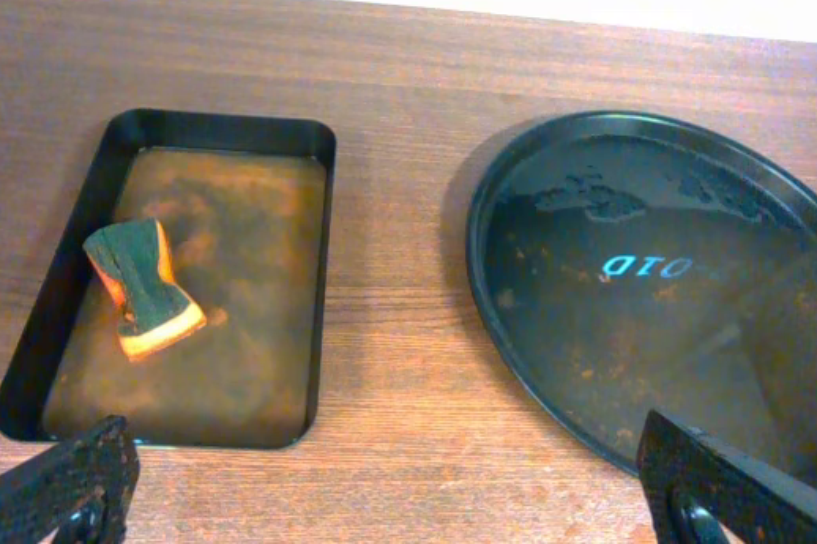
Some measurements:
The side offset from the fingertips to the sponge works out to seventeen centimetres to the left.
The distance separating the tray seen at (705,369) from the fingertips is thirty-nine centimetres.
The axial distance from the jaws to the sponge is twenty-three centimetres.
